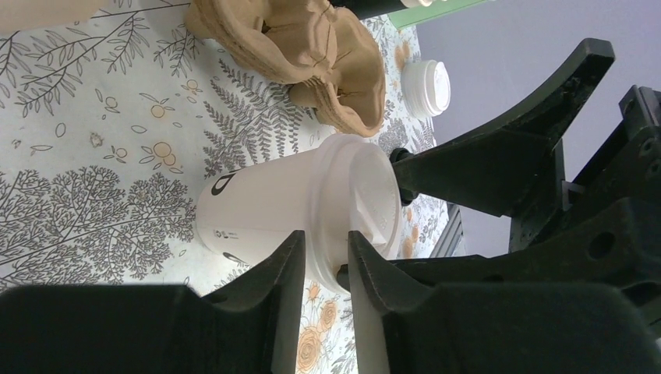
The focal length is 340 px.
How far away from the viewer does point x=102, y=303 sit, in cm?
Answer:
approx. 3.2 cm
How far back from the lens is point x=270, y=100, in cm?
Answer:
approx. 29.2 cm
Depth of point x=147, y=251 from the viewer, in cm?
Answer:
approx. 20.0 cm
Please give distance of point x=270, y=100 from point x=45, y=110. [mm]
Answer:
approx. 161 mm
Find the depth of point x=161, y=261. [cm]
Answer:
approx. 20.7 cm
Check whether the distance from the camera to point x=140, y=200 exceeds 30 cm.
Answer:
no
